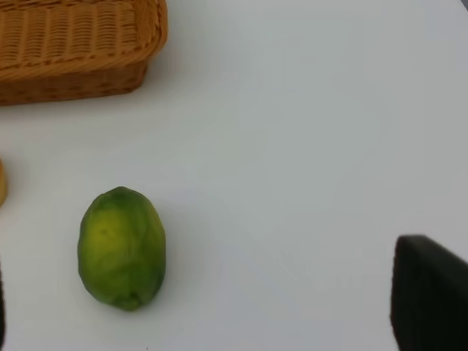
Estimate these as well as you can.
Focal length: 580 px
For a two-finger grasp, how wide is the lime? In mm, please. Roughly is fine. Leave out the unit.
Answer:
57
Give me the longest visible dimension of the lime. In mm, please. Roughly is fine. Leave out the unit.
Answer:
81
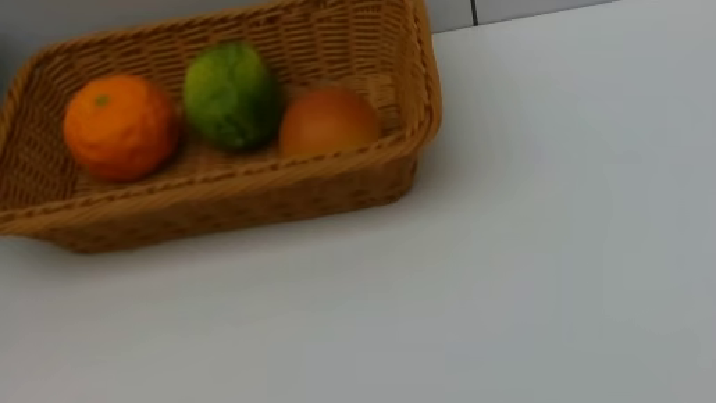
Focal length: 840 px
For a two-finger grasp, how wide is the green fruit? In mm, please. Roughly is fine. Leave out the unit.
Answer:
67
